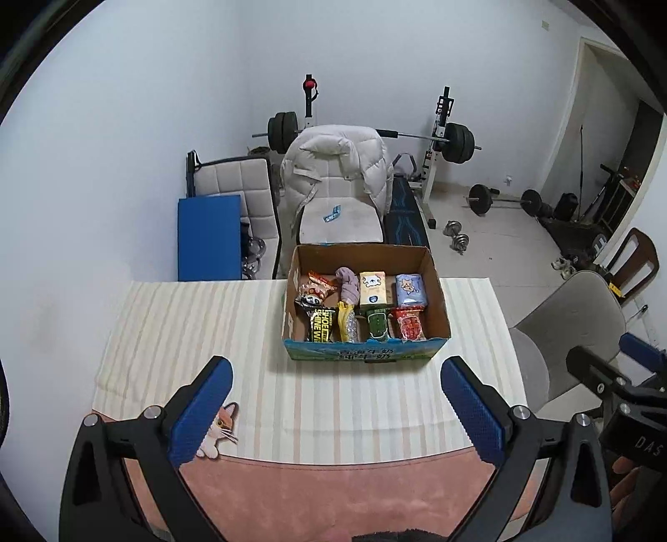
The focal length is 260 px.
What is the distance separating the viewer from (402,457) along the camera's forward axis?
415 millimetres

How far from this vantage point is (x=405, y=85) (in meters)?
1.465

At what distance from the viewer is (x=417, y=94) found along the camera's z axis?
151.6cm

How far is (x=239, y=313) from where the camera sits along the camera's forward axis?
2.033ft

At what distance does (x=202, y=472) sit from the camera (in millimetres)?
377

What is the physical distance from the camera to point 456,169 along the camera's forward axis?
2021mm

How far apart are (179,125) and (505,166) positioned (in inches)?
104.51

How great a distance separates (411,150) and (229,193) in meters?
1.574

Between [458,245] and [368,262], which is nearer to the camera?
[368,262]

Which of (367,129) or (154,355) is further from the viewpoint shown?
(367,129)

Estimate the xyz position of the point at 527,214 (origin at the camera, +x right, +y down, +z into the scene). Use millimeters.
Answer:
(2083, -739, 2090)

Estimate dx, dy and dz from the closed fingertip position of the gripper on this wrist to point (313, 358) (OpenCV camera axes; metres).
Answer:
(-0.043, 0.128, 0.401)

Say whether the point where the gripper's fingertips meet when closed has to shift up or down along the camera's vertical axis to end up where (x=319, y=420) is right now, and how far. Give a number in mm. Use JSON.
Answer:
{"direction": "down", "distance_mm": 247}

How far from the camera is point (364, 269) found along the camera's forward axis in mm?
664

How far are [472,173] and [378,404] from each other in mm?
2371

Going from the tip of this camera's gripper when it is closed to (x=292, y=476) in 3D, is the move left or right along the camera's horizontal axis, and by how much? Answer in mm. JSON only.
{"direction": "left", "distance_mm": 80}

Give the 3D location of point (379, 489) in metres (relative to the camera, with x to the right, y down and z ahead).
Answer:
(0.092, 0.406, 0.376)

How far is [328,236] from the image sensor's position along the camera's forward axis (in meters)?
1.232

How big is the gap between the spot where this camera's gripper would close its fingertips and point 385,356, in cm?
42.4

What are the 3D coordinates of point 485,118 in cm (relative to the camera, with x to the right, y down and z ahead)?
(130.8, -142.4, 156.9)

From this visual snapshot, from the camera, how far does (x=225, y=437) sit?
1.424 feet

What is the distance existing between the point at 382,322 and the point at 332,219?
879 mm

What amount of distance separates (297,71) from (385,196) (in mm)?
1213

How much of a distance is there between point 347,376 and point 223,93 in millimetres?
1616

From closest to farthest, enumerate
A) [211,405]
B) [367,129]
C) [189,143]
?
[211,405]
[189,143]
[367,129]

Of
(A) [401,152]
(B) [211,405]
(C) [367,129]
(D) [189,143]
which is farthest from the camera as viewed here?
(A) [401,152]

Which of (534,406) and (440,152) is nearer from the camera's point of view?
(534,406)
